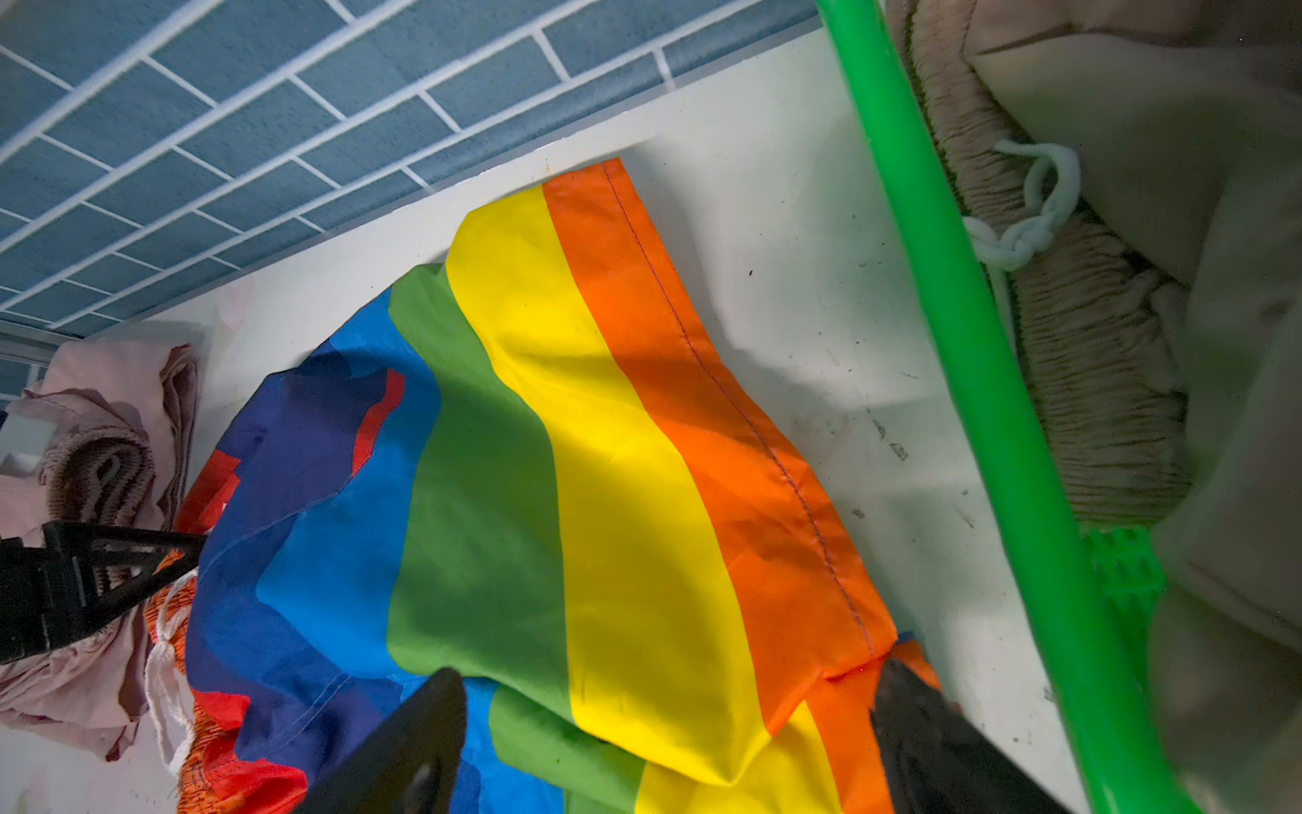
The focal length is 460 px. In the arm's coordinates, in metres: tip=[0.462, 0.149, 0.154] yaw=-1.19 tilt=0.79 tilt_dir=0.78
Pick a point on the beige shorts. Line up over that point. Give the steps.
Beige shorts: pixel (1127, 211)
Where the gripper would land: (740, 615)
Error right in the picture ≈ 0.142 m
Error up in the picture ≈ 0.131 m
Picture right, in the arm's axes = (cos(yaw), sin(yaw)) = (cos(-1.19), sin(-1.19)) = (0.372, -0.928)
Picture up, in the arm's axes = (-sin(yaw), cos(yaw)) = (0.928, 0.372)
Move = error right × picture right + error up × picture up = 0.142 × (0.372, -0.928) + 0.131 × (0.928, 0.372) = (0.174, -0.083) m
Goal = tip + move = (0.462, 0.149) + (0.174, -0.083) = (0.636, 0.066) m
Distance to move = √(0.174² + (-0.083)²) = 0.193 m
Already lined up (within 0.02 m)? 0.193 ≥ 0.02, so no
